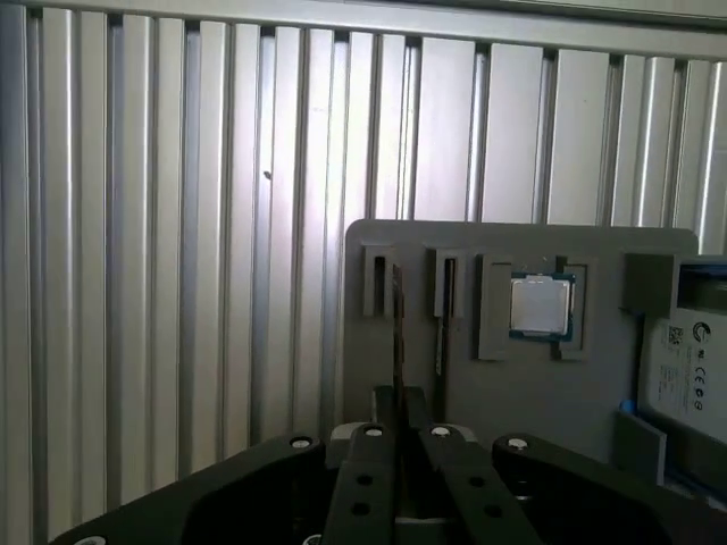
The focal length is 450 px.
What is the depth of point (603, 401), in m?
0.26
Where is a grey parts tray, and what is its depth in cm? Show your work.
Location: (553, 391)
Edges: (345, 335), (637, 344)
Size in the image = sqrt((637 - 345)^2 + (344 - 335)^2) = 292 px
Real size: about 17.0 cm
Distance = focal length * real size / size in the image = 450 * 17.0 / 292 = 26.2 cm
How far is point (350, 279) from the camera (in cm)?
24.4
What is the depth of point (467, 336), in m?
0.25
